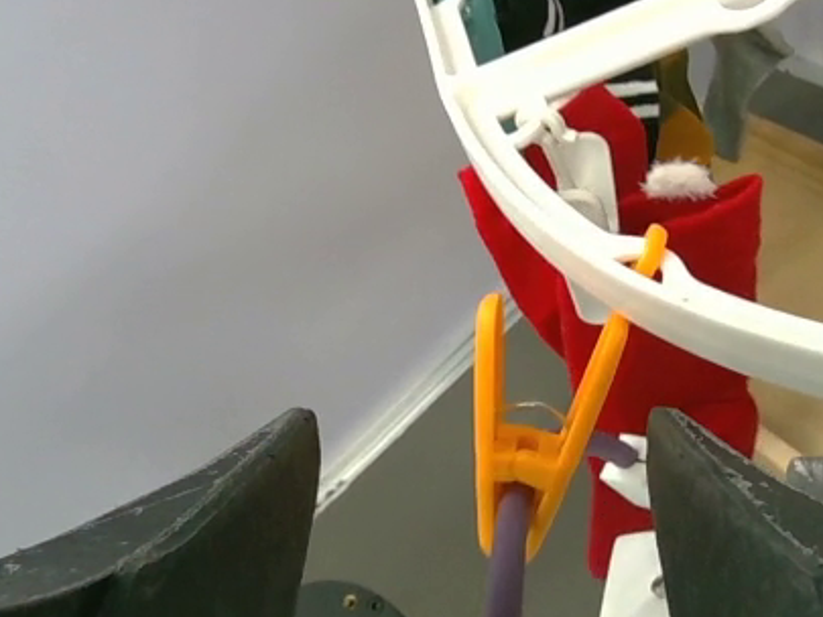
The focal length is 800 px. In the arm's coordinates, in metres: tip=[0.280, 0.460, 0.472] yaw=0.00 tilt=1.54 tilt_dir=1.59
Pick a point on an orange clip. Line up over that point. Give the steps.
Orange clip: at (513, 453)
Where the gripper would land: (524, 477)
Error right in the picture ≈ -0.002 m
Error up in the picture ≈ 0.005 m
Picture right, in the arm's axes = (cos(yaw), sin(yaw)) = (cos(0.00), sin(0.00)) = (1.000, 0.000)
Picture up, in the arm's axes = (-sin(yaw), cos(yaw)) = (0.000, 1.000)
Move = error right × picture right + error up × picture up = -0.002 × (1.000, 0.000) + 0.005 × (0.000, 1.000) = (-0.002, 0.005) m
Target = tip + move = (0.280, 0.460) + (-0.002, 0.005) = (0.278, 0.465) m
Length of the move = √((-0.002)² + 0.005²) = 0.005 m
Already lined up (within 0.02 m)? 0.005 < 0.02, so yes
